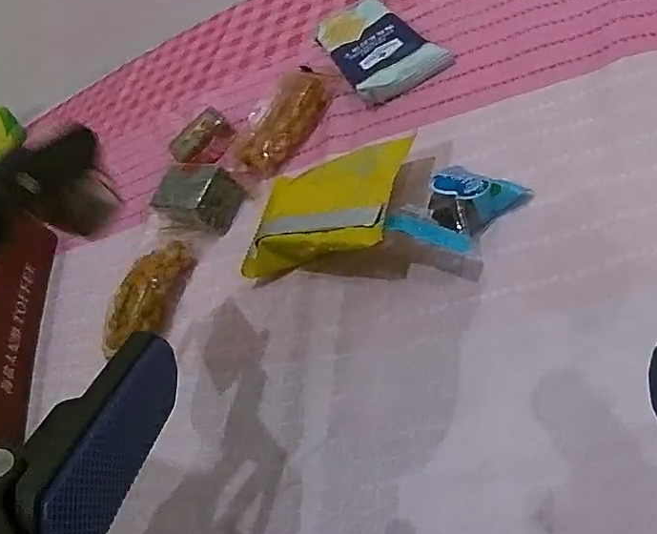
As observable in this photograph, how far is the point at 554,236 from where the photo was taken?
23.3 centimetres

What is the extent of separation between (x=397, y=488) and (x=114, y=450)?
0.471ft

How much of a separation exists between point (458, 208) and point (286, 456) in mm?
131

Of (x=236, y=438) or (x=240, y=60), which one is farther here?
(x=240, y=60)

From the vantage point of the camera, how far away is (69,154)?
19.1 centimetres

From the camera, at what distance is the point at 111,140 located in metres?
0.54

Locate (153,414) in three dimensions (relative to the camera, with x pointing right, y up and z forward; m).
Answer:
(-0.034, -0.029, 0.108)

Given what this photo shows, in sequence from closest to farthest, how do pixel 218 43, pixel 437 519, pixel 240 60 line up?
1. pixel 437 519
2. pixel 240 60
3. pixel 218 43

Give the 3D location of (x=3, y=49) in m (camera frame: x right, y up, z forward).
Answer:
(-0.449, 0.268, 0.667)

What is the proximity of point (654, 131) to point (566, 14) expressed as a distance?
0.378 feet

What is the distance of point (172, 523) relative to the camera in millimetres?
256

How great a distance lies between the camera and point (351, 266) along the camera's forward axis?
286 millimetres

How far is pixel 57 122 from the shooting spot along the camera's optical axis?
2.245 ft

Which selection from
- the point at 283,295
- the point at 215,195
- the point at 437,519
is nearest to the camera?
the point at 437,519

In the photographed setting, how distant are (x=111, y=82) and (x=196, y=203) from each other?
15.60 inches

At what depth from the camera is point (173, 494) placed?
266 millimetres

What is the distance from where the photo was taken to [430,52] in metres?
0.33

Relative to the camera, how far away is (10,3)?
604mm

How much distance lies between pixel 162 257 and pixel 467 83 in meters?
0.21

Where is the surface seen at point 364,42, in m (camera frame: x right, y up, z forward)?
(0.022, 0.146, 0.365)

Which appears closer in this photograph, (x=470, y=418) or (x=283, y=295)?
(x=470, y=418)

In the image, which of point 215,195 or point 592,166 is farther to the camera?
point 215,195

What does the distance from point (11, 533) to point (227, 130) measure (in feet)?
1.21
